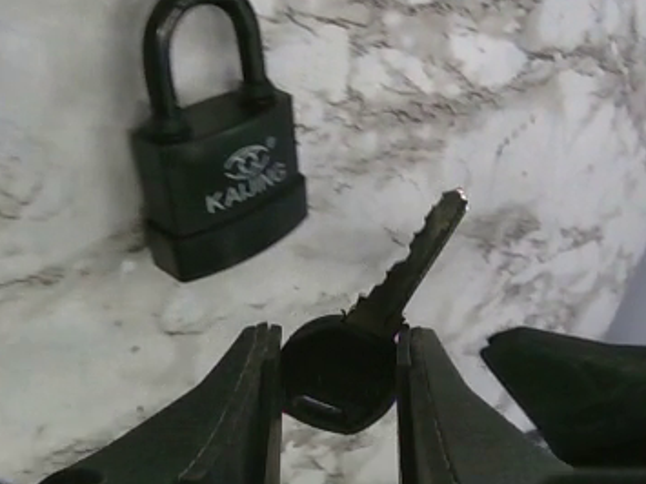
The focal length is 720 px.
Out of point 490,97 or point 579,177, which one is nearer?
point 490,97

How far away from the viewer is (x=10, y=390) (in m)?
0.233

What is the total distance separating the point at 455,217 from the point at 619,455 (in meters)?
0.166

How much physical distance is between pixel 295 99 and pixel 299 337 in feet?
0.465

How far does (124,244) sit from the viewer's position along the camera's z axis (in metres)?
0.241

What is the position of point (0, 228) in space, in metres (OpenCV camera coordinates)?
(-0.090, -0.004, 0.207)

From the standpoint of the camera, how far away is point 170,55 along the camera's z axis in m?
0.222

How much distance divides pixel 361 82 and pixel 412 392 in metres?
0.207

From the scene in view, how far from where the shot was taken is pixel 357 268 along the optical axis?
346 mm

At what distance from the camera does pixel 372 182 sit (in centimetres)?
32.6

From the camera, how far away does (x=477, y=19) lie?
331mm

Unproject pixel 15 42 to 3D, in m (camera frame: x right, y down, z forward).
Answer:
(-0.079, -0.051, 0.189)

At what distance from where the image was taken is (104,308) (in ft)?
0.808

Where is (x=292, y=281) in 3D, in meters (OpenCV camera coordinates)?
(-0.013, 0.017, 0.313)

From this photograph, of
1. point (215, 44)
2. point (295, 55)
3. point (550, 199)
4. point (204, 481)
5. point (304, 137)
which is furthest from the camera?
point (550, 199)

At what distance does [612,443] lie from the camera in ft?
0.822

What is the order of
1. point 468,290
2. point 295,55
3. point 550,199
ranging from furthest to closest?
point 550,199
point 468,290
point 295,55

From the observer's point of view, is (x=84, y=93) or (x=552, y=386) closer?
(x=84, y=93)

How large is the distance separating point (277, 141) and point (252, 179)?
0.015 m

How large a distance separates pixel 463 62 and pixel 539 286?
254 millimetres

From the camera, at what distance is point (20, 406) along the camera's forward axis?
0.238m

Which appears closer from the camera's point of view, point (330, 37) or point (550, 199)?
point (330, 37)

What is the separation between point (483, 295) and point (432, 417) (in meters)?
0.388
